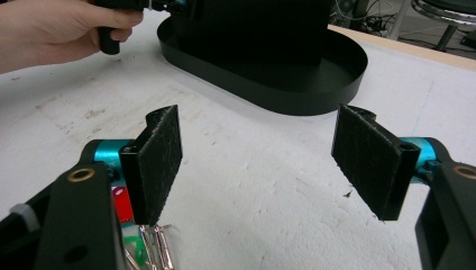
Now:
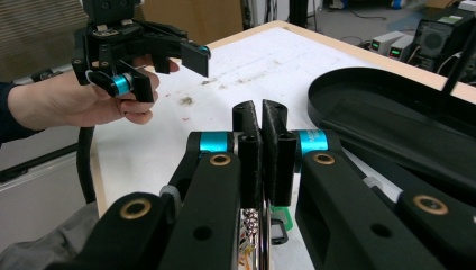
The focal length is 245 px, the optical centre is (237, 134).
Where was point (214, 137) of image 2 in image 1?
on the gripper
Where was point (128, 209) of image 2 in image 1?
on the gripper
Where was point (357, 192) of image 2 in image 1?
on the gripper
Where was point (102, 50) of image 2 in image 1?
out of view
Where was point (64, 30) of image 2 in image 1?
out of view
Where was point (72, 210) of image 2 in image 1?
out of view
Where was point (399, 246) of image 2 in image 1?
on the gripper
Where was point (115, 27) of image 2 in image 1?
out of view
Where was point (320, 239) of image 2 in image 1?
on the gripper
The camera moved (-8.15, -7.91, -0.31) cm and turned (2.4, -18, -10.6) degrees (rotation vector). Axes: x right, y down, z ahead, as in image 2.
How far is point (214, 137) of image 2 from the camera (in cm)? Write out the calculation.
Match in image 1: it moves with the camera, so can't triangulate
Estimated depth ~ 9.5 cm
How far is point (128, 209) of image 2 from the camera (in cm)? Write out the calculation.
Match in image 1: it moves with the camera, so can't triangulate
Estimated depth ~ 5.7 cm
